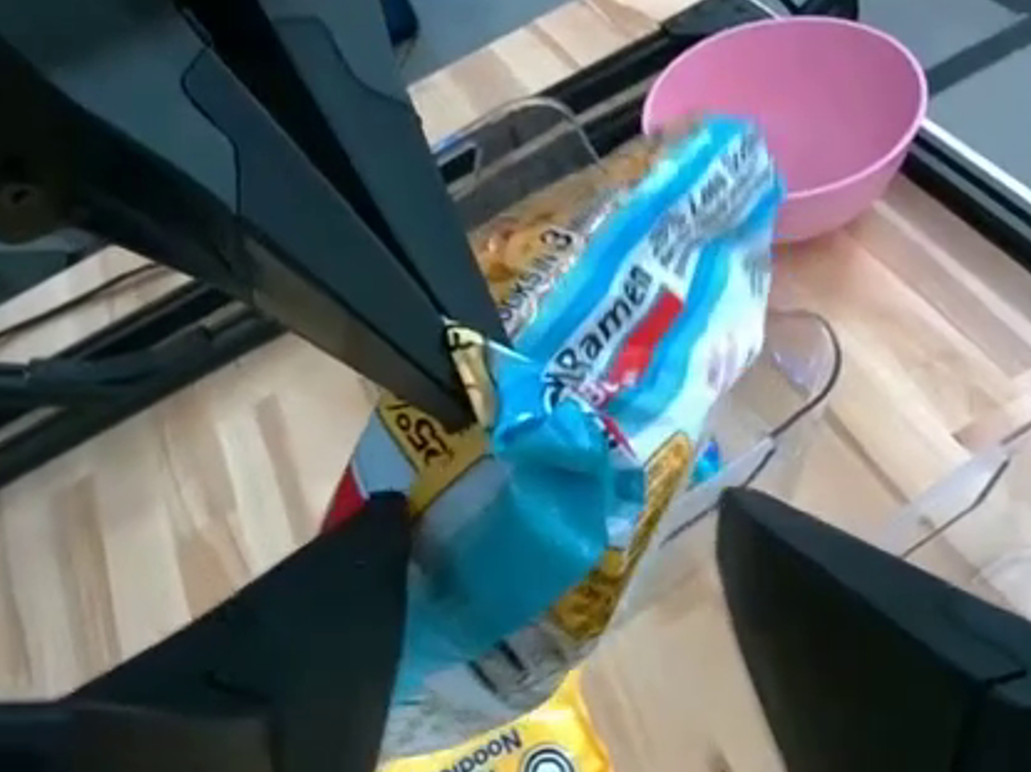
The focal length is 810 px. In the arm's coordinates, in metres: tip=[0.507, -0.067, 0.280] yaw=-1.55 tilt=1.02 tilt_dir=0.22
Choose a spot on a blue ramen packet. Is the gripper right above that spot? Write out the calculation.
Blue ramen packet: at (647, 304)
Going straight down, the gripper lands at: (582, 538)
Error right in the image ≈ 0.014 m
Error up in the image ≈ 0.034 m
Image right, in the arm's axes = (cos(yaw), sin(yaw)) = (cos(-1.55), sin(-1.55)) = (0.021, -1.000)
Image up, in the arm's axes = (-sin(yaw), cos(yaw)) = (1.000, 0.021)
Move = error right * image right + error up * image up = 0.014 * (0.021, -1.000) + 0.034 * (1.000, 0.021) = (0.034, -0.013) m
Target = tip + move = (0.507, -0.067) + (0.034, -0.013) = (0.541, -0.080) m
Distance to move = sqrt(0.034^2 + (-0.013)^2) = 0.036 m
Lined up (within 0.02 m)? 0.036 >= 0.02, so no
